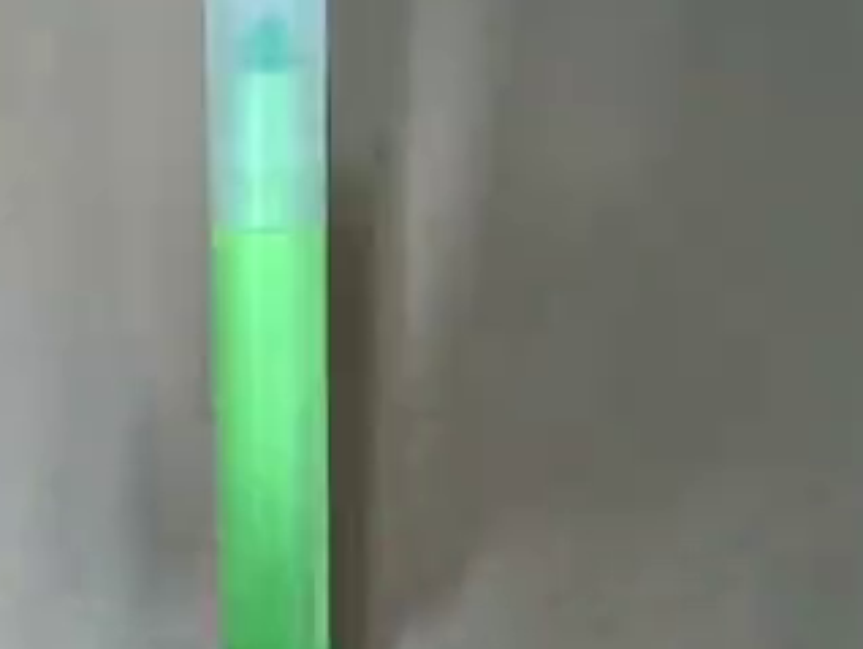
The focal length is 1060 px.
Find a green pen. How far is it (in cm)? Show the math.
Pixel: (267, 433)
Endpoints: (212, 417), (325, 416)
Size in the image = sqrt((325 - 212)^2 + (417 - 416)^2) = 113 px
Actual size: about 1.5 cm
Distance = focal length * actual size / size in the image = 1060 * 1.5 / 113 = 14.1 cm
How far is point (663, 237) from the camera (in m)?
0.174
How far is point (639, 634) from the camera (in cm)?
18.5
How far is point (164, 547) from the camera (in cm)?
19.2
